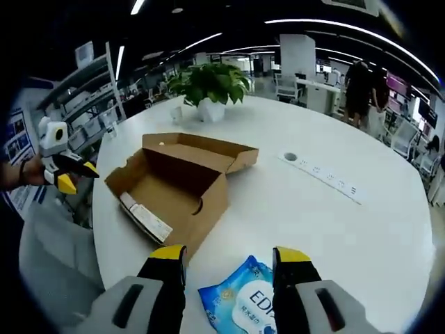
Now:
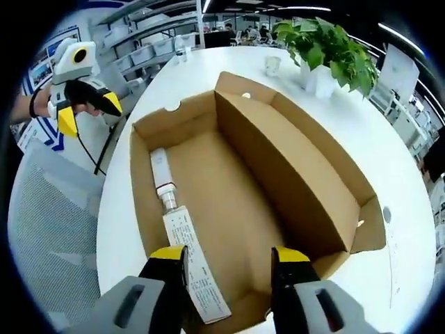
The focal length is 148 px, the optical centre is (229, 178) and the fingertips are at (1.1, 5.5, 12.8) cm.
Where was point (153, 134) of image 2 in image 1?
[117, 185]
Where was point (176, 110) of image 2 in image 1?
[126, 166]
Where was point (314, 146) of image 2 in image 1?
[209, 151]
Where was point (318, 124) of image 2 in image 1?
[210, 138]
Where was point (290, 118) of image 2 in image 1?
[192, 145]
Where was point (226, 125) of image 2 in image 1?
[155, 165]
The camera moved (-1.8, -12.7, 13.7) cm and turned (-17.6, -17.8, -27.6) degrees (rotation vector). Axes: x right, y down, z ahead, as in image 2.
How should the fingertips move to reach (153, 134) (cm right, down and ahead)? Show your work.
In image 1: (117, 185)
Lens distortion: too large to triangulate
Depth ≈ 22.3 cm
Right of the camera ≈ -13.1 cm
Down from the camera ≈ -7.7 cm
From the fingertips = (right, down, depth) - fingertips = (-13.1, -7.7, 22.3) - (1.1, 5.5, 12.8) = (-14.2, -13.2, 9.5) cm
Between the fingers? no
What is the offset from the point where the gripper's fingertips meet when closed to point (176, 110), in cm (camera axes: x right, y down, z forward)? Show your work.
In image 1: (126, 166)
Lens distortion: too large to triangulate
Depth ≈ 21.3 cm
Right of the camera ≈ -8.7 cm
Down from the camera ≈ -11.3 cm
From the fingertips = (right, down, depth) - fingertips = (-8.7, -11.3, 21.3) - (1.1, 5.5, 12.8) = (-9.8, -16.8, 8.5) cm
Between the fingers? no
